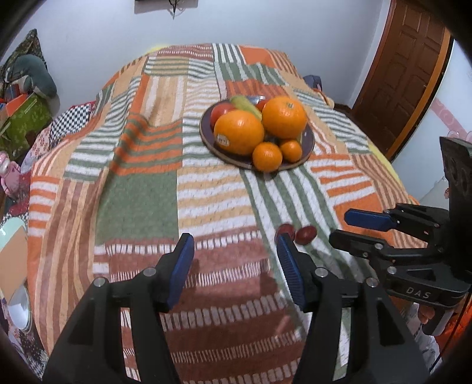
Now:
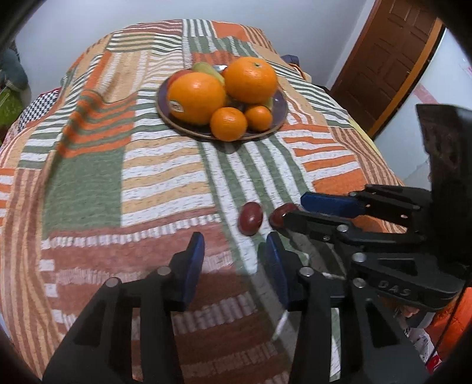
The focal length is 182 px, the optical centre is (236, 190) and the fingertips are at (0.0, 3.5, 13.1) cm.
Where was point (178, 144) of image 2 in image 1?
[224, 172]
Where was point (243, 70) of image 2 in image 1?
[278, 111]
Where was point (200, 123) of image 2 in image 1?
[242, 154]
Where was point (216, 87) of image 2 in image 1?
[256, 124]
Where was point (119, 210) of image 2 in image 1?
[175, 225]
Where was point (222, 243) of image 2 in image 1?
[263, 254]
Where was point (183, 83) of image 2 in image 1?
[229, 120]
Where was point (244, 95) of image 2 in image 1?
[279, 132]
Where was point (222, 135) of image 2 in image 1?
[263, 168]
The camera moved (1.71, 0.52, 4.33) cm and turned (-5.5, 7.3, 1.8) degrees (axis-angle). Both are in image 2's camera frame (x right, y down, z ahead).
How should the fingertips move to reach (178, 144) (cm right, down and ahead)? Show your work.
Same point in image 1: (224, 172)
Lens distortion: too large to triangulate
Estimated depth ≈ 18.8 cm
Right of the camera ≈ -6.4 cm
Down from the camera ≈ -5.0 cm
Offset = (right, down, depth) - fingertips = (-6.4, -5.0, 18.8) - (0.0, 3.5, 13.1) = (-6.4, -8.5, 5.7) cm
Between the fingers? no
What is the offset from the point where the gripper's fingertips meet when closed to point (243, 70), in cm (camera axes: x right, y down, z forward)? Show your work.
Same point in image 1: (278, 111)
Lens distortion: too large to triangulate
Estimated depth ≈ 16.6 cm
Right of the camera ≈ 0.7 cm
Down from the camera ≈ -13.1 cm
Offset = (right, down, depth) - fingertips = (0.7, -13.1, 16.6) - (0.0, 3.5, 13.1) = (0.7, -16.6, 3.5) cm
Between the fingers? no
